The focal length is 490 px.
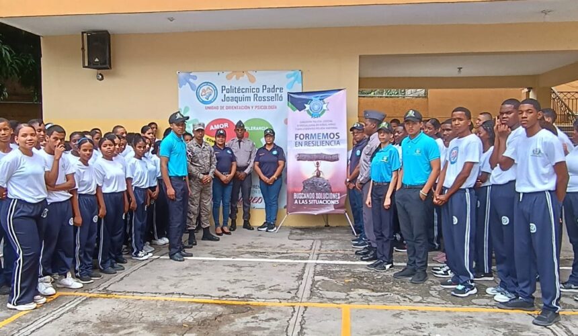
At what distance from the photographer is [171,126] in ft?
21.1

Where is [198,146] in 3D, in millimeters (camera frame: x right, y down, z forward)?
(-1356, -318, 7348)

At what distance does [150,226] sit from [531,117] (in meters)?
5.40

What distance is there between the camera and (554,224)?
4.18 meters

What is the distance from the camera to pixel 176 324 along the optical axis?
4211mm

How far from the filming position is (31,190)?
450 cm

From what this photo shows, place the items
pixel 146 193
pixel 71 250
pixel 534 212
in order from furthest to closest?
pixel 146 193, pixel 71 250, pixel 534 212

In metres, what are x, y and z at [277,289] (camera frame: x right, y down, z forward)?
(-0.12, 1.29, 5.18)

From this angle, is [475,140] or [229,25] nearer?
[475,140]

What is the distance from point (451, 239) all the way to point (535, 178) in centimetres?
115

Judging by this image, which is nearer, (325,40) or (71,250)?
(71,250)

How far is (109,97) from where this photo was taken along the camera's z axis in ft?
30.3

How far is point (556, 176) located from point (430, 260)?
8.42 ft

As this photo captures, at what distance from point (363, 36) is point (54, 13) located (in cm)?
511

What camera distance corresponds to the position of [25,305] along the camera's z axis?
4.56 meters

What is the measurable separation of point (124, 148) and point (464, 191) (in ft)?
14.2

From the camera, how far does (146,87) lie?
30.1 ft

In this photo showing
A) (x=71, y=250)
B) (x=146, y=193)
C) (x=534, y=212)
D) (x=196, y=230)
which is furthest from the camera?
(x=196, y=230)

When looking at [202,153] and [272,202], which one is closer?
[202,153]

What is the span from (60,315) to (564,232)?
26.0ft

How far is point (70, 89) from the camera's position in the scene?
9.32m

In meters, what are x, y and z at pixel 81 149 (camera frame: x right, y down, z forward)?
(-2.23, -0.20, 5.27)

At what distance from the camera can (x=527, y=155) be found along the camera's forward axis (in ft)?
14.1
